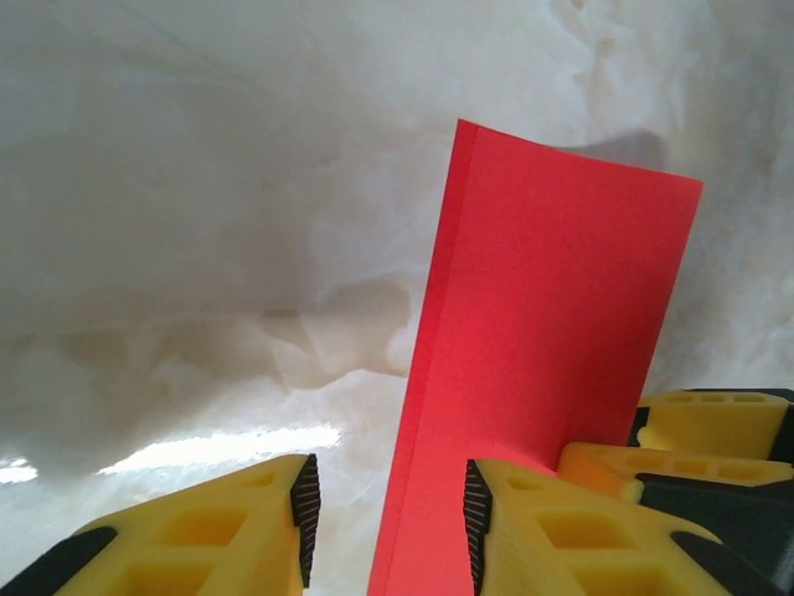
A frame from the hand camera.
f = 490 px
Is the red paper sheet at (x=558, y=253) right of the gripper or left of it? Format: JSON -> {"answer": "right"}
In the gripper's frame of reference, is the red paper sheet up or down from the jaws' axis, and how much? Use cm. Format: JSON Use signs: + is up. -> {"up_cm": 2.0}
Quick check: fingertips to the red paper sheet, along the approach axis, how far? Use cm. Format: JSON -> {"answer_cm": 7.2}
